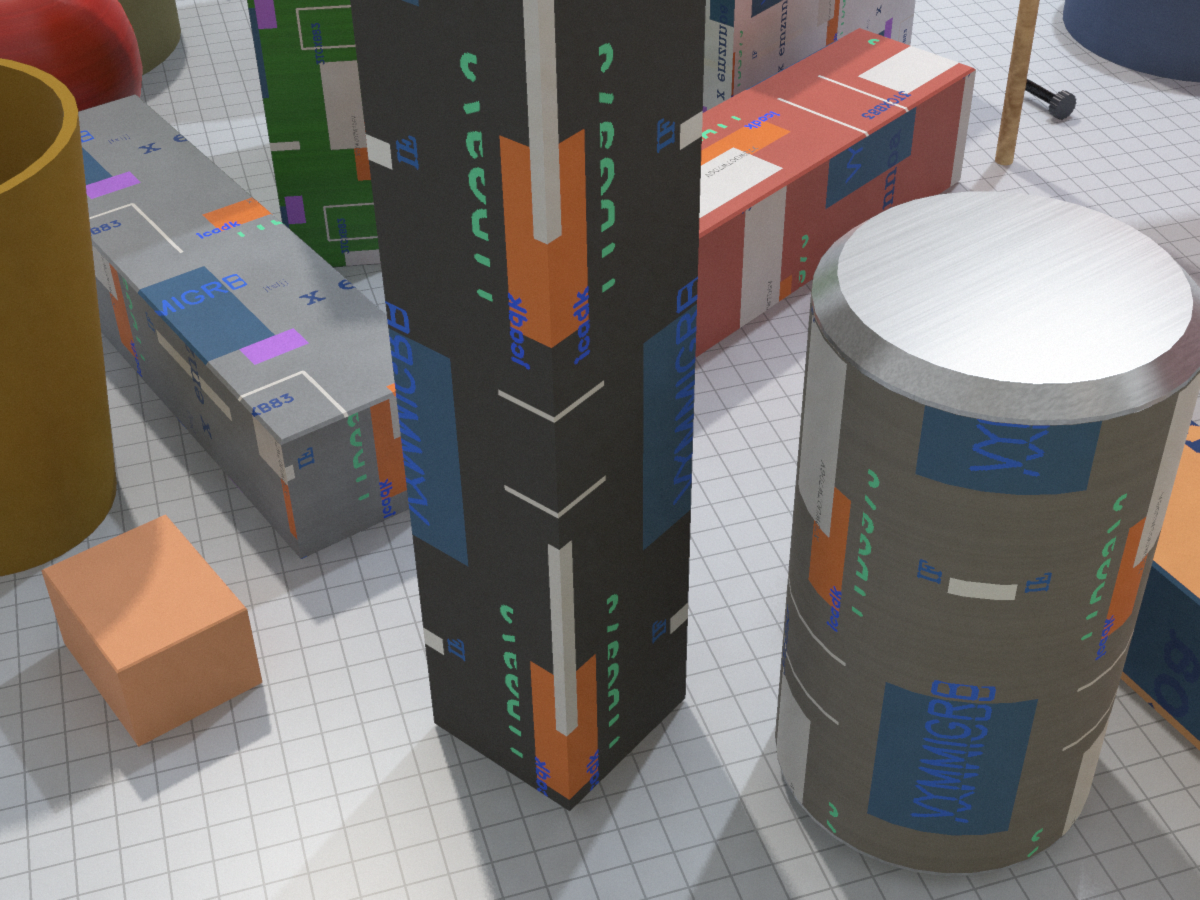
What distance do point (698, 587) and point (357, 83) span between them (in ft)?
0.596

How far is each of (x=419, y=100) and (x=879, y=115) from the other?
0.866 ft

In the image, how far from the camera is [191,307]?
41.9 cm

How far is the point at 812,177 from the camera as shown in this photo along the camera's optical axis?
467mm

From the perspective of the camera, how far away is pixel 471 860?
12.99 inches

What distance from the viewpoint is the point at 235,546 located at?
1.325 ft

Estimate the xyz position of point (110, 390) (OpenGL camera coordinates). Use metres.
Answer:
(-0.137, 0.017, -0.455)

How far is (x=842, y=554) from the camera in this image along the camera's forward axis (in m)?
0.285

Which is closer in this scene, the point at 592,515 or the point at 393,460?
the point at 592,515

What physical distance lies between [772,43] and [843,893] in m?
0.303

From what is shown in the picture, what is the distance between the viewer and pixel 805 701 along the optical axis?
0.317 m

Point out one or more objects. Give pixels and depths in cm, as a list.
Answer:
- box [242, 331]: 41.1 cm
- block [153, 628]: 34.8 cm

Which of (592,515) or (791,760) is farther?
(791,760)

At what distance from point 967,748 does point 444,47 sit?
15.5 cm

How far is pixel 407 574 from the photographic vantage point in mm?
395

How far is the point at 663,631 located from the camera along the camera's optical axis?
1.113 ft

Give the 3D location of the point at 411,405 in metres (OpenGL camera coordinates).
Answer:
(-0.035, 0.008, -0.299)

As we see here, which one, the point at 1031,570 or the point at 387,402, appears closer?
the point at 1031,570
